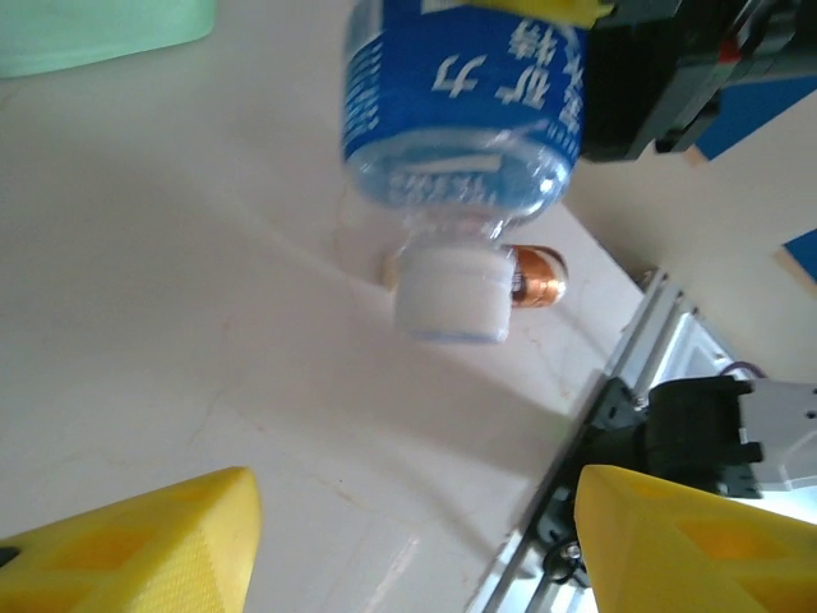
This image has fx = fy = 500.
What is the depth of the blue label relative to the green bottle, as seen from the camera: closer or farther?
closer
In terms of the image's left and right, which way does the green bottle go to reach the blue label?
right
